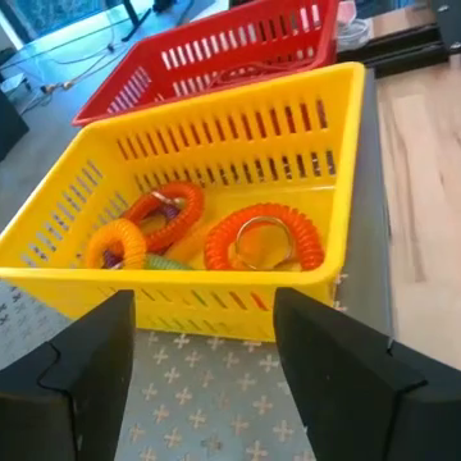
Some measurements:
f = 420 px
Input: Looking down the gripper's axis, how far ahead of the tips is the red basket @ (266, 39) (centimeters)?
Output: About 20.9 centimetres.
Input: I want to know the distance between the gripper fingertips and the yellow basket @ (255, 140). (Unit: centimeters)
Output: About 12.4 centimetres.
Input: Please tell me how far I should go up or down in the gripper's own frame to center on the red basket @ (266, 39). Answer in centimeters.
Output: 8.4 centimetres up.
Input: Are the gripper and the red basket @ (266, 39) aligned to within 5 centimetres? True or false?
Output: False.
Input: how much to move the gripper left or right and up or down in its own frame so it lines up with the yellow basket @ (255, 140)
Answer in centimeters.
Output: 3.1 centimetres to the right, 2.9 centimetres up.
